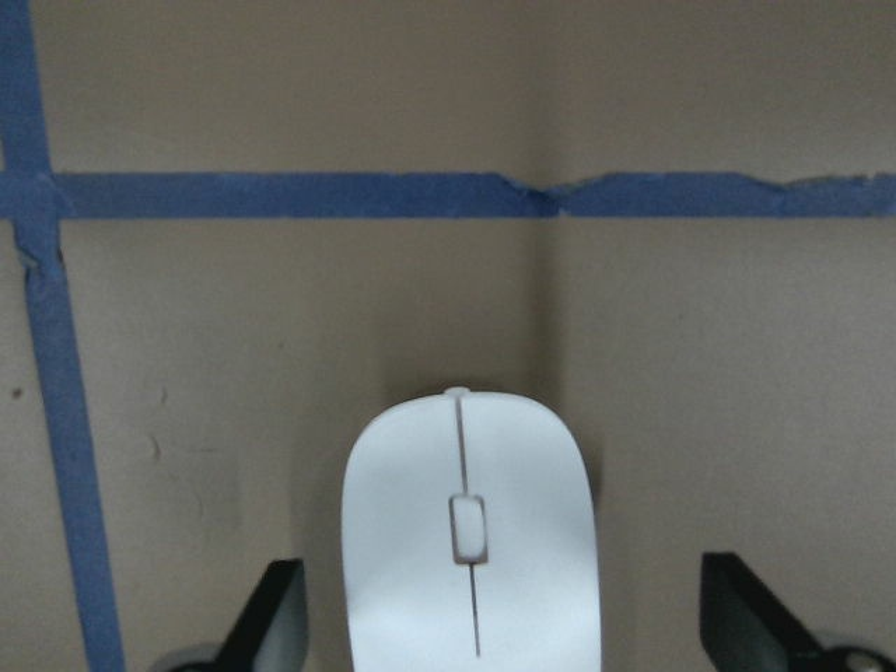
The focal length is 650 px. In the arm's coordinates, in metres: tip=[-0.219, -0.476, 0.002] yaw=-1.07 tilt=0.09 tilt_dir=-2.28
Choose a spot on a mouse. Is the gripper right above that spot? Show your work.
Mouse: at (471, 539)
Spot straight below the gripper: (498, 570)
Error right in the image ≈ -0.008 m
Error up in the image ≈ 0.017 m
Image right, in the arm's axes = (cos(yaw), sin(yaw)) = (cos(-1.07), sin(-1.07)) = (0.480, -0.877)
Image up, in the arm's axes = (-sin(yaw), cos(yaw)) = (0.877, 0.480)
Move = error right × image right + error up × image up = -0.008 × (0.480, -0.877) + 0.017 × (0.877, 0.480) = (0.011, 0.015) m
New position = tip + move = (-0.219, -0.476) + (0.011, 0.015) = (-0.208, -0.461) m
Distance to move = √(0.011² + 0.015²) = 0.019 m
Lined up (within 0.02 m)? 0.019 < 0.02, so yes
